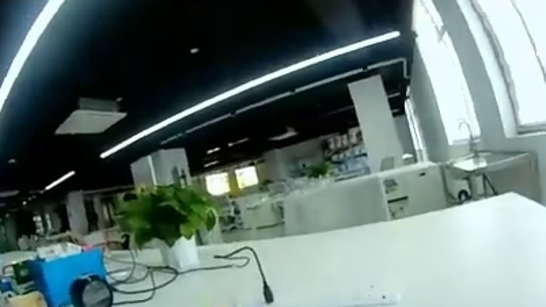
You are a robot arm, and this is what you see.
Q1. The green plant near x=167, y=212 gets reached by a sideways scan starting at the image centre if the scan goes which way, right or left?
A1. left

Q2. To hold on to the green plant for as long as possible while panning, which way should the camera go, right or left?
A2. left

